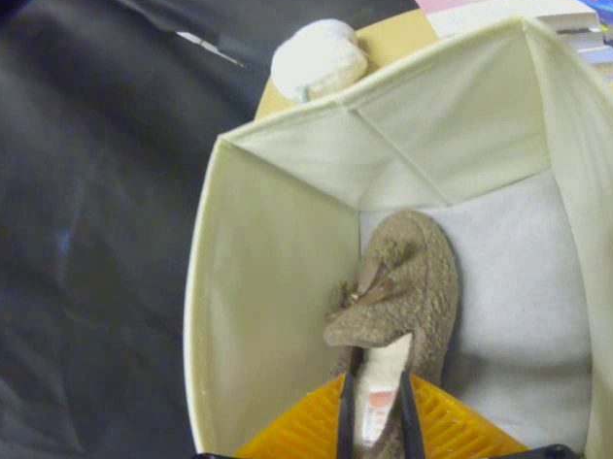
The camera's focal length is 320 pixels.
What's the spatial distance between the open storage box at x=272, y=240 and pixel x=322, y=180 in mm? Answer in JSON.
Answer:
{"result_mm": 63}
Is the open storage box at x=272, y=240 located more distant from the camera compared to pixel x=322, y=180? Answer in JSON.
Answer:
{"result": false}
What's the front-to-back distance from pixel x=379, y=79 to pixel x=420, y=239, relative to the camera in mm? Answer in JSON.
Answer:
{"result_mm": 86}
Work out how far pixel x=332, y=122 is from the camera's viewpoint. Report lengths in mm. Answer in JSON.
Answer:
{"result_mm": 146}
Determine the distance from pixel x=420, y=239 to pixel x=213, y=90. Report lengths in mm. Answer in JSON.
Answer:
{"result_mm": 645}
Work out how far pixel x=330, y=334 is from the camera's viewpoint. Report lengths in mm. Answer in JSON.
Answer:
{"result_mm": 192}
